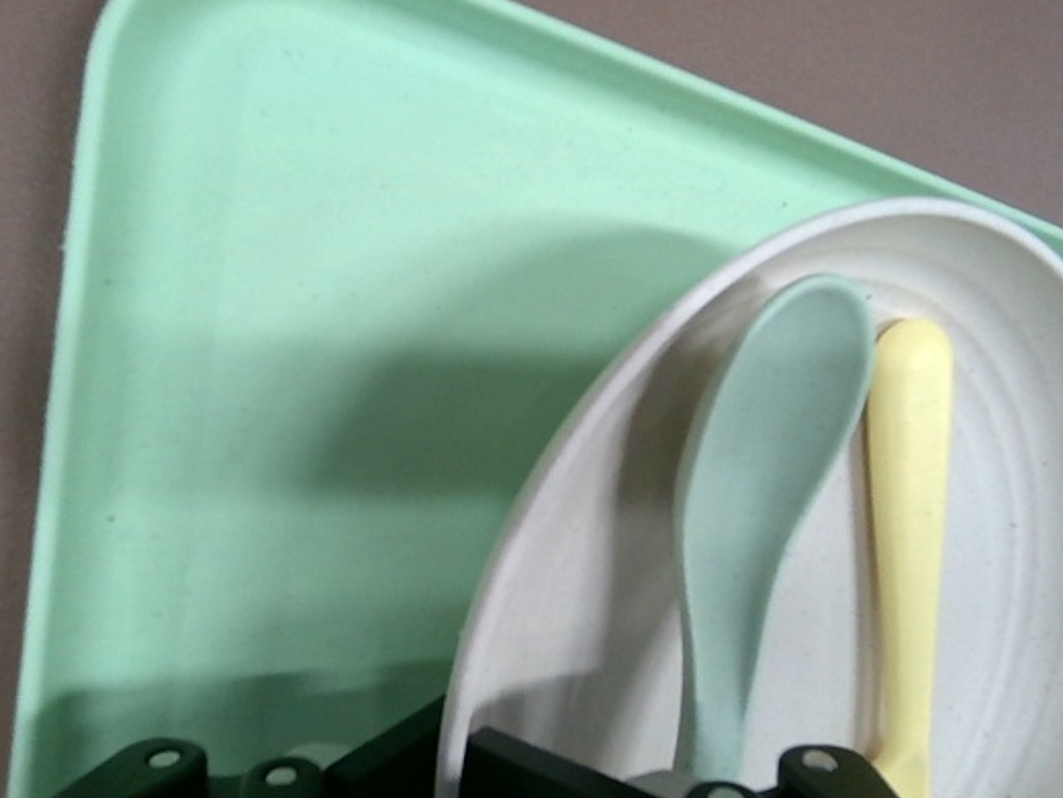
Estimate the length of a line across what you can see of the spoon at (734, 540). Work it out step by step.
Actual span ≈ 7.8 cm
Edges: (685, 684), (826, 274)
Span in the image = √((826 − 685)² + (684 − 274)²) = 434 px
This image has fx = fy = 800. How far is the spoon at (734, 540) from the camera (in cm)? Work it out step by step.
Depth = focal length × actual span / span in the image = 800 × 7.8 / 434 = 14.4 cm
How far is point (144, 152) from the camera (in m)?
0.129
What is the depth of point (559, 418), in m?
0.173
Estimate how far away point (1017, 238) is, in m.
0.148
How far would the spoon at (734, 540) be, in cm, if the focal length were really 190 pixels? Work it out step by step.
Depth = focal length × actual span / span in the image = 190 × 7.8 / 434 = 3.4 cm
